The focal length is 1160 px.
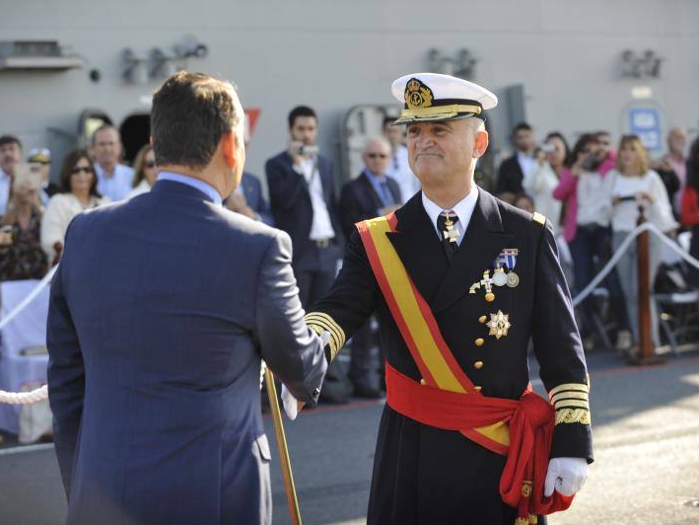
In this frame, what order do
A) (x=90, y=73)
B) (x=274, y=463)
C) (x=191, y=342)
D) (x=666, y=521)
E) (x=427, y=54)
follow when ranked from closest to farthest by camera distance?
(x=191, y=342), (x=666, y=521), (x=274, y=463), (x=90, y=73), (x=427, y=54)

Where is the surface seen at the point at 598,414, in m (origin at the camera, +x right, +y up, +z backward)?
(1.78, -1.09, -8.29)

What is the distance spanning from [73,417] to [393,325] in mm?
1137

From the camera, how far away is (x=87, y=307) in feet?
9.48

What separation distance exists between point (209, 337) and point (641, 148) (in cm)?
880

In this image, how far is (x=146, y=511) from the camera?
9.10ft

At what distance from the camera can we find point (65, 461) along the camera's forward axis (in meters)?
3.10

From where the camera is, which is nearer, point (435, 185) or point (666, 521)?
point (435, 185)

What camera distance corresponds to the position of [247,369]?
2921 mm

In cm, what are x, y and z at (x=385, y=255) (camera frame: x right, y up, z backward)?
(12, 2, -378)

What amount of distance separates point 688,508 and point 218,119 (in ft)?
12.9

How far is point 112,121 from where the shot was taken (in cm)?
1399

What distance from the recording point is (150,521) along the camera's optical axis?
109 inches

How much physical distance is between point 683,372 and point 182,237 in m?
7.91

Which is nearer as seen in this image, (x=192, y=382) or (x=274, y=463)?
(x=192, y=382)

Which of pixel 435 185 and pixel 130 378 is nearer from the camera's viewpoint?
pixel 130 378

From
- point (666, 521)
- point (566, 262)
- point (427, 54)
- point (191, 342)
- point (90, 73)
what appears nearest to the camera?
point (191, 342)

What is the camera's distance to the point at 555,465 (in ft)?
11.6

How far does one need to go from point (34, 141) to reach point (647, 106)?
10.4 meters

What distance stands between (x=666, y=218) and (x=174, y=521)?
9.01 metres

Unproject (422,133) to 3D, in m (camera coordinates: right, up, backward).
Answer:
(0.24, 0.42, -3.79)

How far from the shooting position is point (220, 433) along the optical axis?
2803 millimetres

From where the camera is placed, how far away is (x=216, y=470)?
9.17ft
